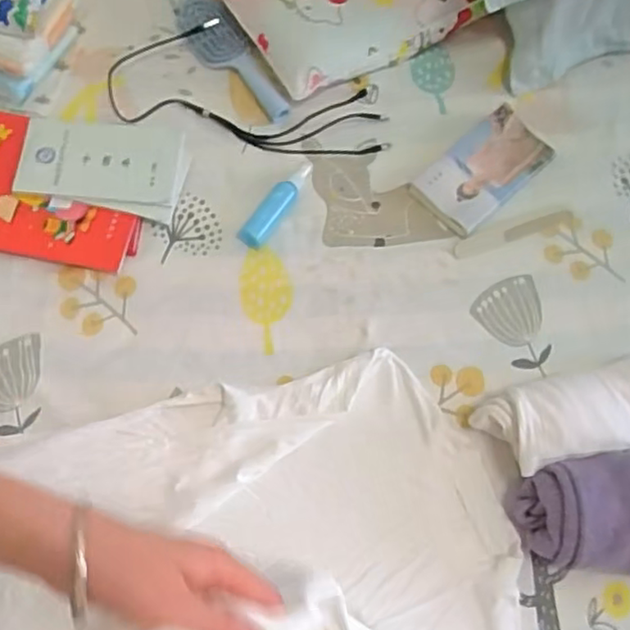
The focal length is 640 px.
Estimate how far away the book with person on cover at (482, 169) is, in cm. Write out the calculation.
Edge pixels: (436, 215), (527, 128)
Actual size ≈ 15.7 cm
Size in pixels = √((527 − 436)² + (215 − 128)²) = 126 px
Depth = focal length × actual size ÷ size in pixels = 640 × 15.7 ÷ 126 = 79.7 cm
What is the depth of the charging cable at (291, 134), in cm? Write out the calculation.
Edge pixels: (109, 67), (381, 120)
Actual size ≈ 35.9 cm
Size in pixels = √((381 − 109)² + (120 − 67)²) = 277 px
Depth = focal length × actual size ÷ size in pixels = 640 × 35.9 ÷ 277 = 82.9 cm
